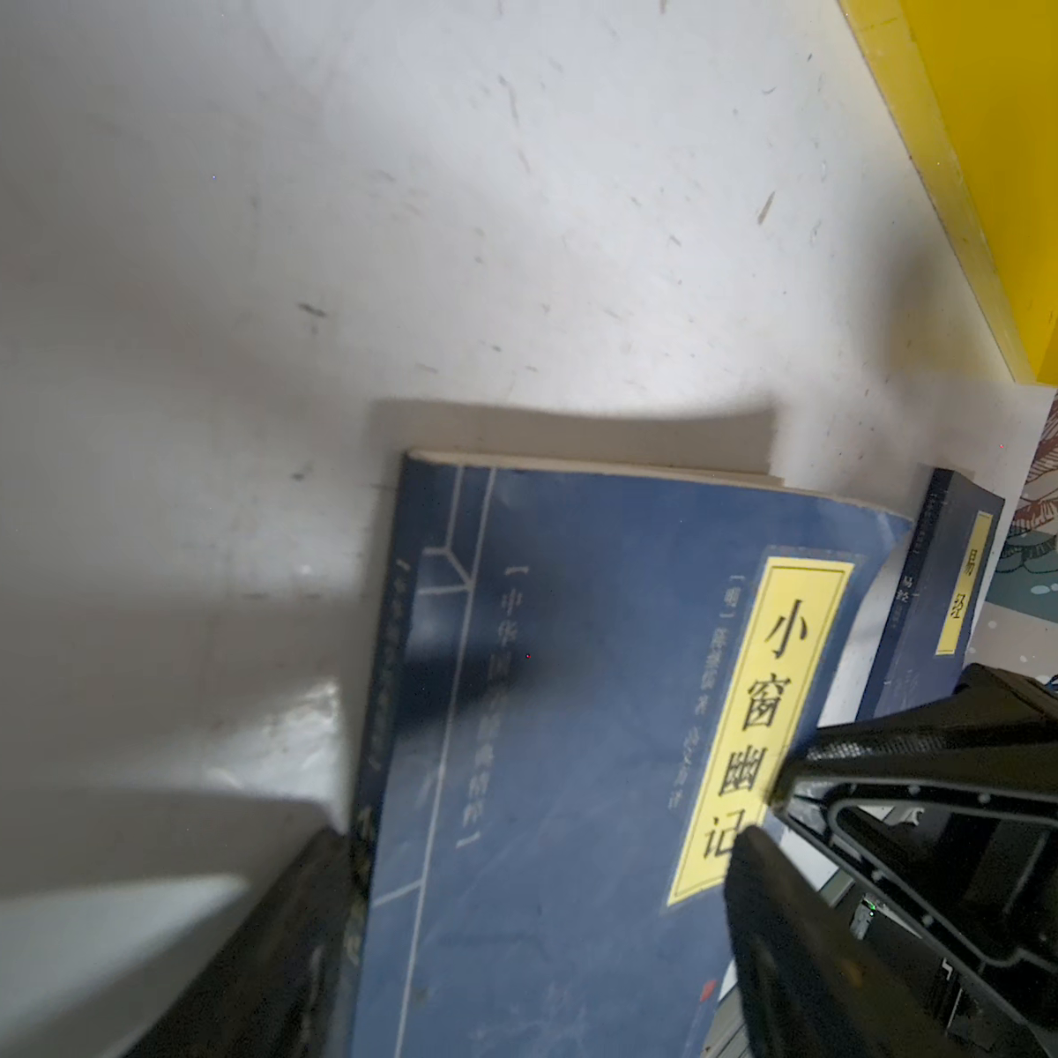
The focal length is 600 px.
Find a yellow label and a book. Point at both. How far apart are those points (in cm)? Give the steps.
Yellow label: at (799, 592), depth ≈ 14.1 cm
Book: at (617, 614), depth ≈ 10.7 cm
Difference across the image ≈ 4.8 cm
Depth difference = 14.1 − 10.7 = 3.4 cm
Distance = √(difference across the image² + depth difference²) = √(4.8² + 3.4²) = 5.9 cm
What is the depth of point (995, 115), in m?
0.195
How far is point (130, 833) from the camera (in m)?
0.074
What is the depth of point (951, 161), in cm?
18.1
